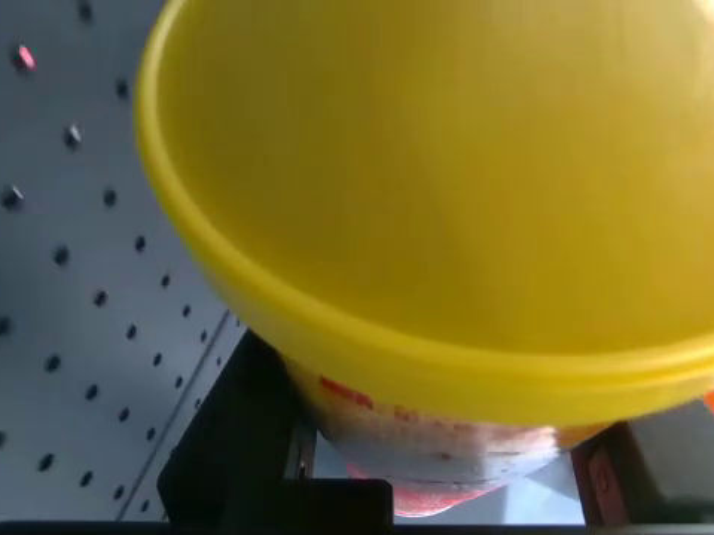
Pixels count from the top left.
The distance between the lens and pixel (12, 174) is 0.13 m.
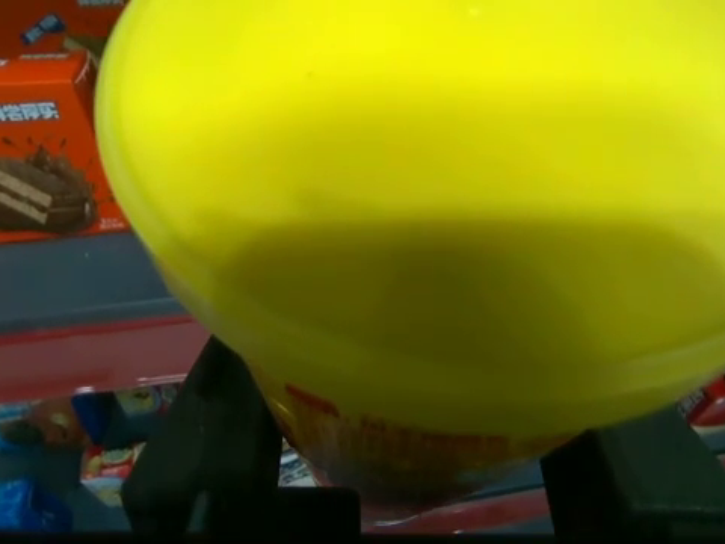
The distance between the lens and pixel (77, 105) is 0.24 m.
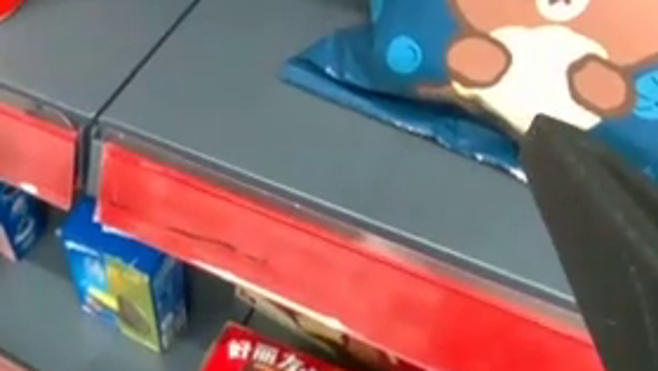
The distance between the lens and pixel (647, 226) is 0.11 m.
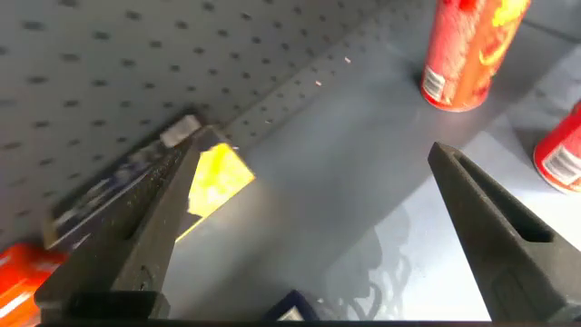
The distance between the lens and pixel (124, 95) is 0.23 m.
